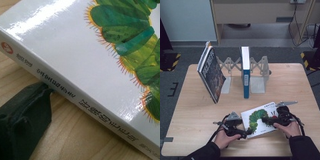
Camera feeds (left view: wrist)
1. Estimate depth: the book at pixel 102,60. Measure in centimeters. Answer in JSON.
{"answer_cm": 8.5}
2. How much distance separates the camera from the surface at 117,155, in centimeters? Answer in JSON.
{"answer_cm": 10.2}
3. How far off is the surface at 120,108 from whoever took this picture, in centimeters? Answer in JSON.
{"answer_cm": 7.9}
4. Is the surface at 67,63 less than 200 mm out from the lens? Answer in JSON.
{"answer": true}
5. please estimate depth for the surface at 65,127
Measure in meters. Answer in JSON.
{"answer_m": 0.104}
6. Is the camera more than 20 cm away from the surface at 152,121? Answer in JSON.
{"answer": false}
